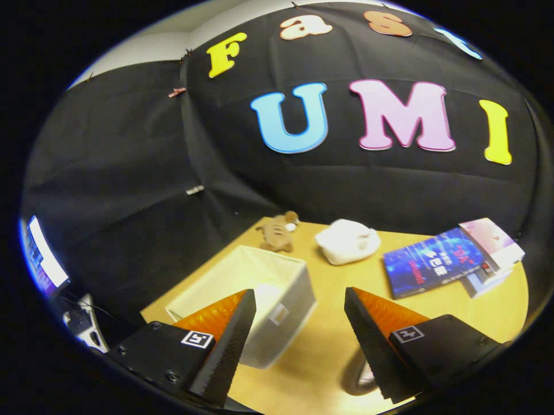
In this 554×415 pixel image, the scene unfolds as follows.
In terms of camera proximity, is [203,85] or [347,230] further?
[203,85]

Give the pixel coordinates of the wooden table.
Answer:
(323, 357)

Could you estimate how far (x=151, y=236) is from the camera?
841 millimetres

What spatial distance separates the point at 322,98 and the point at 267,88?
255 millimetres

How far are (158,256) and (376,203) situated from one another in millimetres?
1095

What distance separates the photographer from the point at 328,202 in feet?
2.523

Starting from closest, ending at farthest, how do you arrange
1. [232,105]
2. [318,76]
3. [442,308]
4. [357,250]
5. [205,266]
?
[442,308]
[357,250]
[318,76]
[205,266]
[232,105]

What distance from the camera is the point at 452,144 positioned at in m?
0.395

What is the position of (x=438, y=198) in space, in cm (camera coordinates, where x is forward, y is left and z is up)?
(50.5, -58.5, 4.6)

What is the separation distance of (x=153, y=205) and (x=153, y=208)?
0.021 meters

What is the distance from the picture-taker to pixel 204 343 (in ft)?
0.201

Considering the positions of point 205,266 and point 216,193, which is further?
point 216,193

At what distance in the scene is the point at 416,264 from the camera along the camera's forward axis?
363 millimetres

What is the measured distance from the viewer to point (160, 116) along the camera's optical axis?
2.790 ft

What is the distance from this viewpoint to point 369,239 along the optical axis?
457 mm

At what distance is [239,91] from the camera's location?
2.357 ft

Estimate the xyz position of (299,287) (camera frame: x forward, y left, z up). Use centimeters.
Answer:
(31.9, -3.9, -17.0)

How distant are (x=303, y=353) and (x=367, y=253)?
35.4 centimetres
